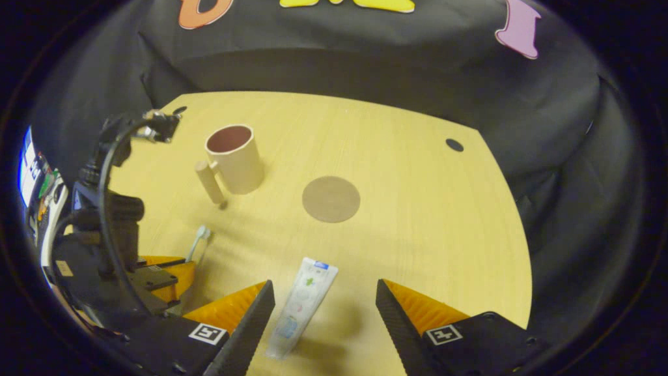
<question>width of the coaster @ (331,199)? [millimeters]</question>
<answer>91</answer>
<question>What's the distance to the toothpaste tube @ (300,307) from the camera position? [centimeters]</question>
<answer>20.5</answer>
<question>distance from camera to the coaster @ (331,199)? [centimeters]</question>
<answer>32.7</answer>
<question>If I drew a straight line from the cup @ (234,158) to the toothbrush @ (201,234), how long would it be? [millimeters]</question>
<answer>130</answer>
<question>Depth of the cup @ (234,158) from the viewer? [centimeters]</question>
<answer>25.7</answer>
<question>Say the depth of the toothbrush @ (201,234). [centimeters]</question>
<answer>24.9</answer>
